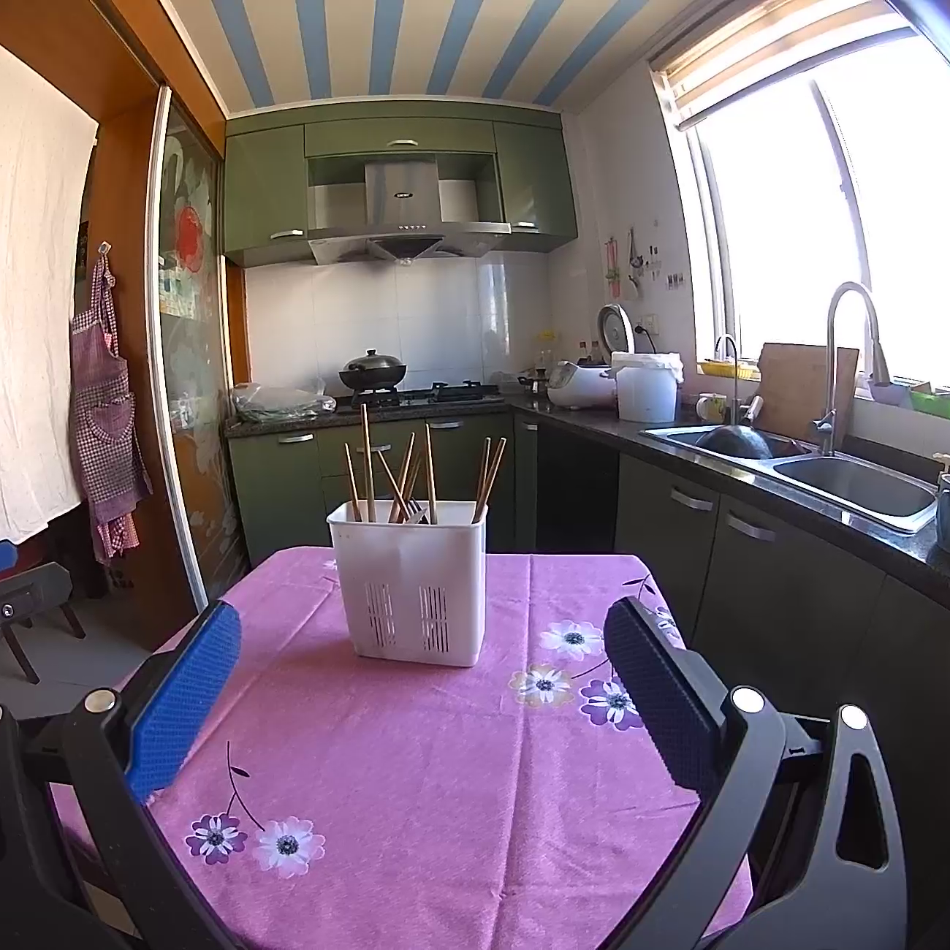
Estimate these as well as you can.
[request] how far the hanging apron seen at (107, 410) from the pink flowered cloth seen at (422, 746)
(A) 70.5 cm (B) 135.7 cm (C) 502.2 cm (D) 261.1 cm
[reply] B
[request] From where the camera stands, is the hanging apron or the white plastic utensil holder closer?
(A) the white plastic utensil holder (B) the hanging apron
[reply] A
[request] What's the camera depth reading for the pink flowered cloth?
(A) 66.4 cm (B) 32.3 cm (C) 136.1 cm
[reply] B
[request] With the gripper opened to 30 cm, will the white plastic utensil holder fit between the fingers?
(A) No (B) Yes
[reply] B
